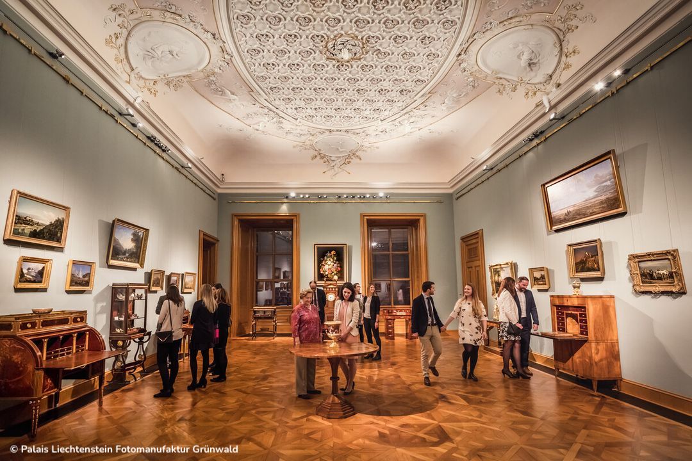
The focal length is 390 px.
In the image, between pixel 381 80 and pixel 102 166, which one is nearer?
pixel 102 166

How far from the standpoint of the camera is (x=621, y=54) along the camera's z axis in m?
4.77

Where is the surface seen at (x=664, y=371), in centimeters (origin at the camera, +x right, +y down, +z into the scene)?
(349, 155, 424)

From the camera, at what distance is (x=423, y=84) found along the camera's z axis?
696 centimetres

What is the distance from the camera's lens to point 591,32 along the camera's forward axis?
512 cm

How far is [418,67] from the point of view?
6422 mm

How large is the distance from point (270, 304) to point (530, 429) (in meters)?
9.05

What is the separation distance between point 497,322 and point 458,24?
5.24m

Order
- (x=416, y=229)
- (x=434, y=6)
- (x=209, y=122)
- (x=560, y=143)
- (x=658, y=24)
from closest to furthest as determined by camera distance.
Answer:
(x=658, y=24)
(x=434, y=6)
(x=560, y=143)
(x=209, y=122)
(x=416, y=229)

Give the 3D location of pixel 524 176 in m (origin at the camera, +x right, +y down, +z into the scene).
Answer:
(3.30, -1.00, 7.15)

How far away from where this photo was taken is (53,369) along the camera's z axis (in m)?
3.66

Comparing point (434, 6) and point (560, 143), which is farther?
point (560, 143)

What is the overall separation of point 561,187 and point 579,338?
2260 mm

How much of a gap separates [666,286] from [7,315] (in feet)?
21.8

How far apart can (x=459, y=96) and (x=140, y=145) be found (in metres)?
5.84

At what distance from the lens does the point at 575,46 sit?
5.42 meters

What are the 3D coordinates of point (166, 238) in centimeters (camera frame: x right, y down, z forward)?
(-349, 16, 756)

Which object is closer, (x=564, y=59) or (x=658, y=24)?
(x=658, y=24)

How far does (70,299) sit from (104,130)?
2394 mm

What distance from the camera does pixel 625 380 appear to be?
4.79m

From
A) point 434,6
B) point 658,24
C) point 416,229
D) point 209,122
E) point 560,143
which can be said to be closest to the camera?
point 658,24

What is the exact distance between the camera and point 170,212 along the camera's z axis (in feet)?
25.4

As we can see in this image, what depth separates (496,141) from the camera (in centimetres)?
800
